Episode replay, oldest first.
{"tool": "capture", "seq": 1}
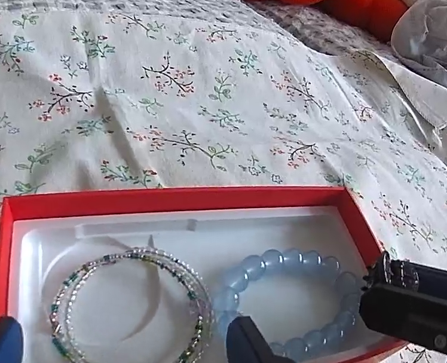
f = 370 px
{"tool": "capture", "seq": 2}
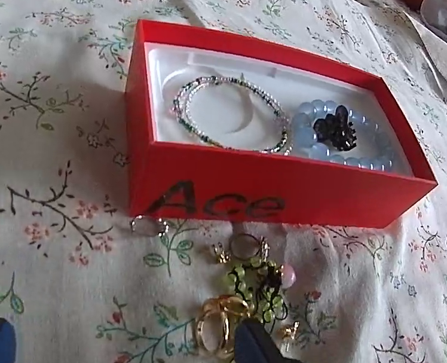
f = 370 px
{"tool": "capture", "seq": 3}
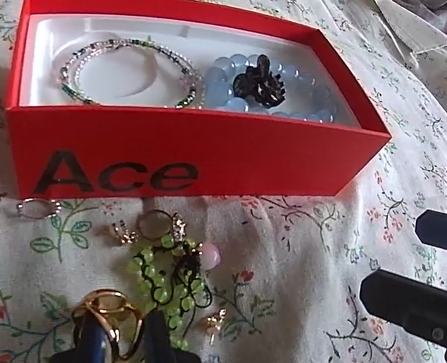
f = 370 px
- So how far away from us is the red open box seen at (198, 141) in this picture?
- roughly 0.144 metres
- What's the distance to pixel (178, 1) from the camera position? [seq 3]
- roughly 0.183 metres
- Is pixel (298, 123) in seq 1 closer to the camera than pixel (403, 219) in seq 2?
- no
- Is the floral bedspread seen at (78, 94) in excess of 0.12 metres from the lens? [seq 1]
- yes
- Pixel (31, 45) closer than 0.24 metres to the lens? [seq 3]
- yes
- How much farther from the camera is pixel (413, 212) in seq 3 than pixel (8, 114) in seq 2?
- 0.078 metres
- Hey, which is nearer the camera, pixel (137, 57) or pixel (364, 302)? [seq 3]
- pixel (364, 302)
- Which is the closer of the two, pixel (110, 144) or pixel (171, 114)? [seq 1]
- pixel (110, 144)
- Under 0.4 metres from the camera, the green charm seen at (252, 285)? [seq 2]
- yes
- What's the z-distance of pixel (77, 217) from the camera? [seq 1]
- roughly 0.154 metres
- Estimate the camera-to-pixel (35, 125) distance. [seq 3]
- roughly 0.111 metres
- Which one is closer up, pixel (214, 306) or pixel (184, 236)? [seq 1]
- pixel (214, 306)
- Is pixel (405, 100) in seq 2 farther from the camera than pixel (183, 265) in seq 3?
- yes
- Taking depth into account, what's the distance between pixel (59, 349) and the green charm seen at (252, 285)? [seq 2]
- roughly 0.099 metres
